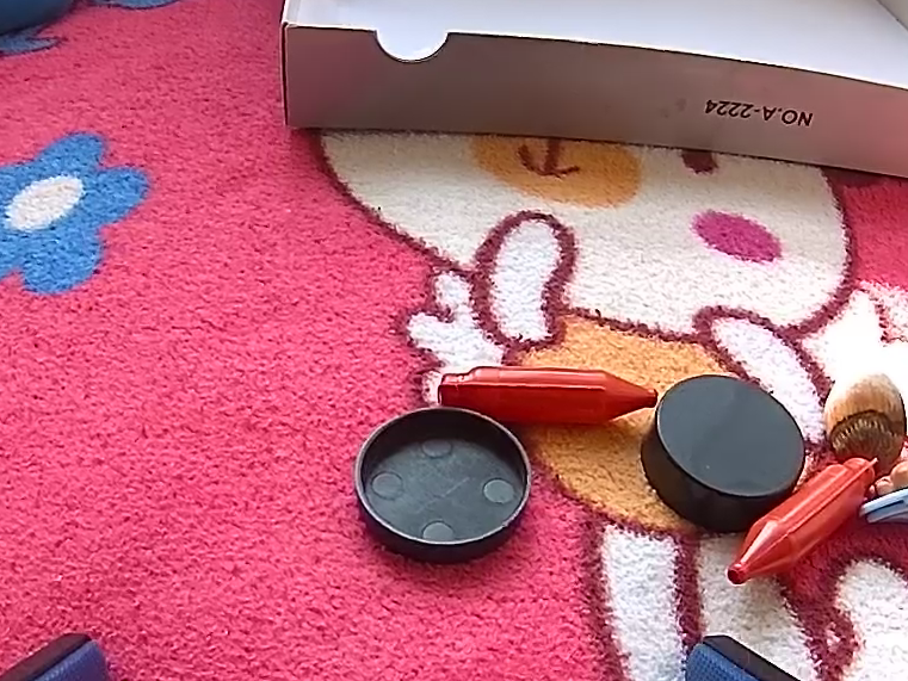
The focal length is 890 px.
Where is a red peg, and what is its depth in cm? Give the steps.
Location: (545, 396)
Opposite edges: (435, 392), (656, 400)
Size in the image = sqrt((656 - 435)^2 + (400 - 392)^2) = 221 px
Real size: about 4.6 cm
Depth = focal length * real size / size in the image = 890 * 4.6 / 221 = 18.5 cm
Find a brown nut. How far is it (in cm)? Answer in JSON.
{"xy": [863, 414], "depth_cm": 17.1}
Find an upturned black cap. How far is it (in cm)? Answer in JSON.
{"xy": [443, 483], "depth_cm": 16.9}
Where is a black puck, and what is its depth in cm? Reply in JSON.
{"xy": [728, 451], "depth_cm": 16.7}
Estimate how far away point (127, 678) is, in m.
0.145
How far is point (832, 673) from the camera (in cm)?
14.5
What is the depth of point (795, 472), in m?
0.164
